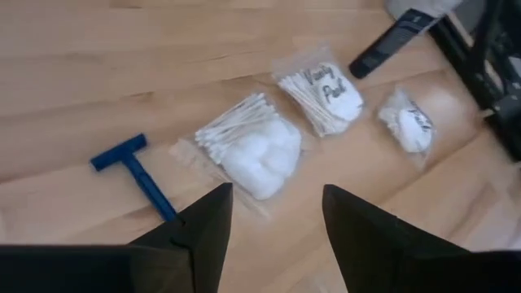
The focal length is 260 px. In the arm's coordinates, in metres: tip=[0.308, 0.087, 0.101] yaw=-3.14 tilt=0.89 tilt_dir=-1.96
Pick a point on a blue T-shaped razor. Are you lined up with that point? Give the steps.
Blue T-shaped razor: pixel (120, 153)
Where the gripper would land if lowered vertically: (207, 230)
Error right in the image ≈ -0.071 m
Error up in the image ≈ 0.047 m
Image right, in the arm's axes = (cos(yaw), sin(yaw)) = (cos(-3.14), sin(-3.14)) = (-1.000, -0.002)
Image up, in the arm's axes = (-sin(yaw), cos(yaw)) = (0.002, -1.000)
Move = error right × image right + error up × image up = -0.071 × (-1.000, -0.002) + 0.047 × (0.002, -1.000) = (0.071, -0.047) m
Target = tip + move = (0.308, 0.087) + (0.071, -0.047) = (0.379, 0.040) m
Length of the move = √(0.071² + (-0.047)²) = 0.085 m
Lined up (within 0.02 m)? 0.085 ≥ 0.02, so no
